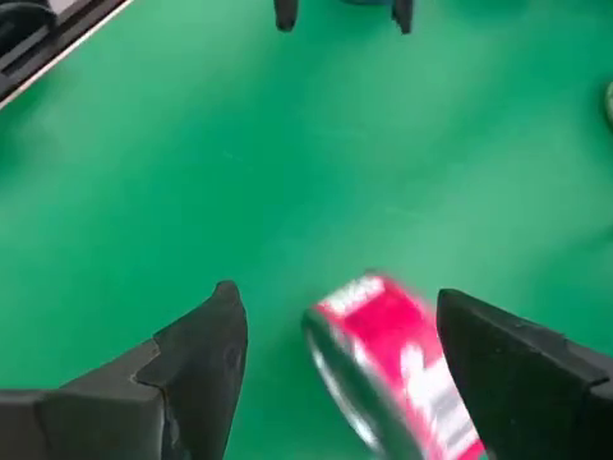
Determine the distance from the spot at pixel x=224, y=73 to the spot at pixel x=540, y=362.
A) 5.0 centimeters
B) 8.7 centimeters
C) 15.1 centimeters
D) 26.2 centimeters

D) 26.2 centimeters

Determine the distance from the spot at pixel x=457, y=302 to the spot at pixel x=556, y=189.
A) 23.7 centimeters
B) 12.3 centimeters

A) 23.7 centimeters

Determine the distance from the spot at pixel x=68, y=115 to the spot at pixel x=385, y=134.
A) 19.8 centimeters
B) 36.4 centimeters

A) 19.8 centimeters

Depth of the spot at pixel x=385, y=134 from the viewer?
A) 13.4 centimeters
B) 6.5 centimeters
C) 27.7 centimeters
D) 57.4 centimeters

C) 27.7 centimeters

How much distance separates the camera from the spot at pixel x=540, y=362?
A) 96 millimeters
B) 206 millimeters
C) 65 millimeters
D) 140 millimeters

C) 65 millimeters

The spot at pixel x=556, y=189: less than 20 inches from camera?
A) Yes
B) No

A) Yes

